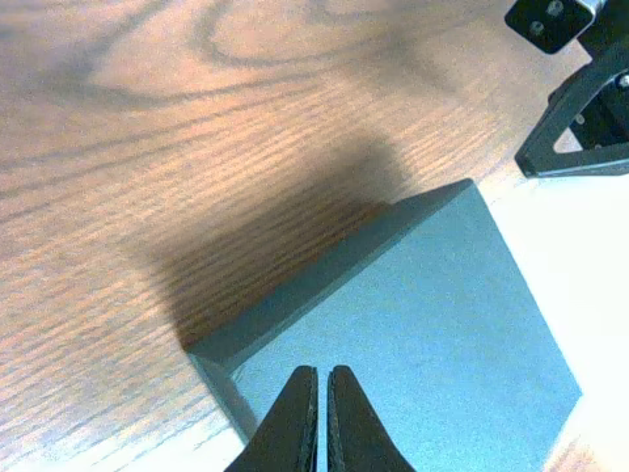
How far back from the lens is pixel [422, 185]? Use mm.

About 378 mm

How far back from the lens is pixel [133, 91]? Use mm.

About 268 mm

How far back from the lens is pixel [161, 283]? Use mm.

About 262 mm

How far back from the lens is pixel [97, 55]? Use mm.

About 261 mm

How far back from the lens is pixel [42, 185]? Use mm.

About 238 mm

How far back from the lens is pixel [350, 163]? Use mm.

About 342 mm

